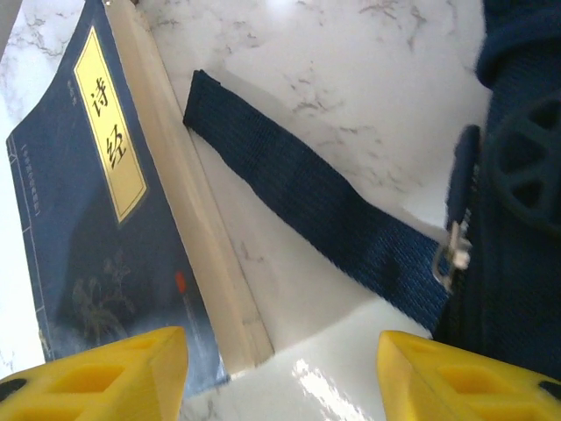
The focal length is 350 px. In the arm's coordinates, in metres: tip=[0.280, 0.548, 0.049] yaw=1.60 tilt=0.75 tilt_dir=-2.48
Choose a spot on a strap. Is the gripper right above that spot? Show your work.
Strap: pixel (380, 252)
Where the gripper would land: (324, 329)
Offset right in the picture ≈ 0.022 m
Offset up in the picture ≈ 0.025 m
Picture right, in the arm's axes = (cos(yaw), sin(yaw)) = (cos(1.60), sin(1.60)) = (-0.029, 1.000)
Picture up, in the arm's axes = (-sin(yaw), cos(yaw)) = (-1.000, -0.029)
Move = offset right × picture right + offset up × picture up = 0.022 × (-0.029, 1.000) + 0.025 × (-1.000, -0.029) = (-0.026, 0.021) m
New position = tip + move = (0.280, 0.548) + (-0.026, 0.021) = (0.254, 0.569) m
Length of the move = √((-0.026)² + 0.021²) = 0.033 m
Lined up (within 0.02 m)? 0.033 ≥ 0.02, so no
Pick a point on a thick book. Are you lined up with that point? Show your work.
Thick book: pixel (131, 256)
Where the gripper would land: (324, 329)
Offset right in the picture ≈ -0.081 m
Offset up in the picture ≈ 0.025 m
Picture right, in the arm's axes = (cos(yaw), sin(yaw)) = (cos(1.60), sin(1.60)) = (-0.029, 1.000)
Picture up, in the arm's axes = (-sin(yaw), cos(yaw)) = (-1.000, -0.029)
Move = offset right × picture right + offset up × picture up = -0.081 × (-0.029, 1.000) + 0.025 × (-1.000, -0.029) = (-0.023, -0.082) m
New position = tip + move = (0.280, 0.548) + (-0.023, -0.082) = (0.257, 0.466) m
Length of the move = √((-0.023)² + (-0.082)²) = 0.085 m
Lined up (within 0.02 m)? 0.085 ≥ 0.02, so no
